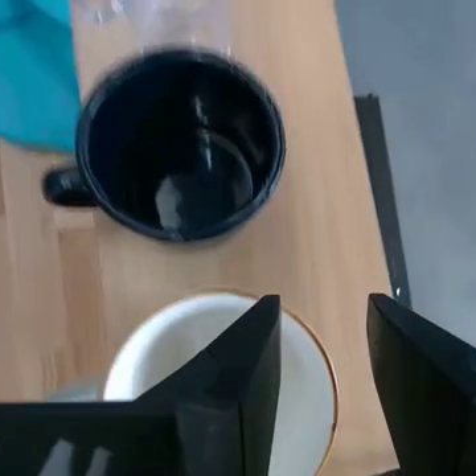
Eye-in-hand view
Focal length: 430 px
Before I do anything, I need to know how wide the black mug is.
roughly 3.9 inches

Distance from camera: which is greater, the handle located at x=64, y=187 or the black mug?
the black mug

